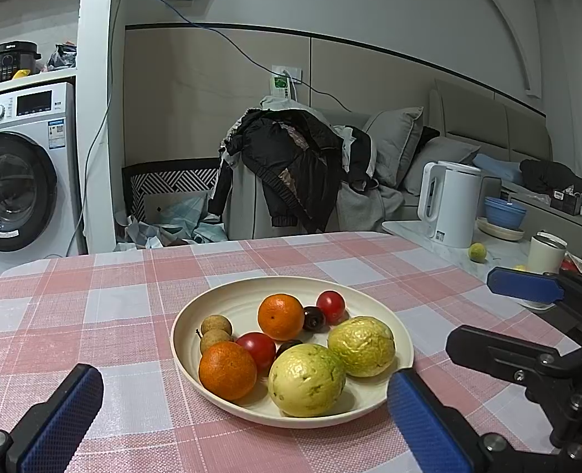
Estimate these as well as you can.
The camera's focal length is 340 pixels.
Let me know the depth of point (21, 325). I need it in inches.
10.4
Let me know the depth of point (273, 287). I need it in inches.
14.0
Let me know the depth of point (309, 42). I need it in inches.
72.4
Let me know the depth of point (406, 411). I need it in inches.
3.7
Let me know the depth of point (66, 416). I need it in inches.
2.7
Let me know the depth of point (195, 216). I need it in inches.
69.8
